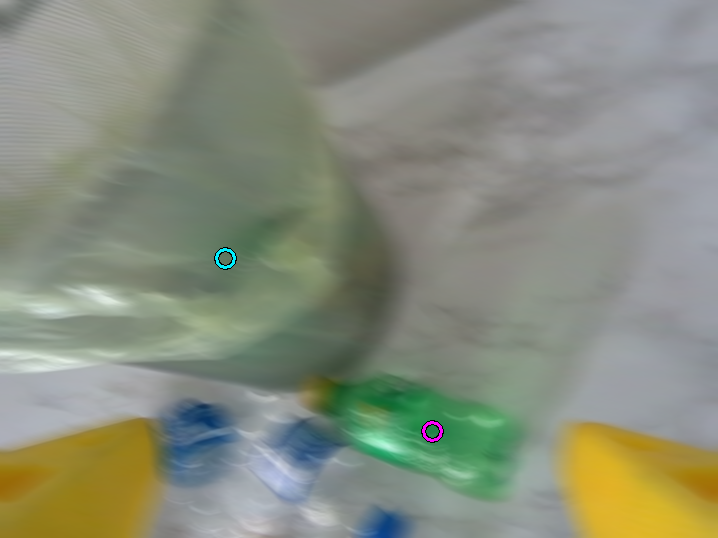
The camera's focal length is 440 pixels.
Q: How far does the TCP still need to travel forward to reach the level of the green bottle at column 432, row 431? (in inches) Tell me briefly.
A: Something like 6.1in.
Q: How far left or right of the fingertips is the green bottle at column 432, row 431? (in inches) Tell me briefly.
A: Something like 1.9in right.
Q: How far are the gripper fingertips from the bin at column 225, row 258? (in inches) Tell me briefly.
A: Distance is 5.3in.
